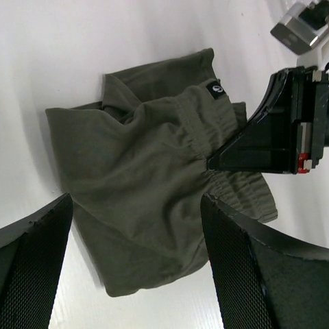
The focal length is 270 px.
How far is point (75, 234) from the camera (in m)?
0.29
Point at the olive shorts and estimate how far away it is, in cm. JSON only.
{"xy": [151, 184], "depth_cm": 28.1}
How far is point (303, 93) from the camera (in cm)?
24.5
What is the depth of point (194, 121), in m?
0.27
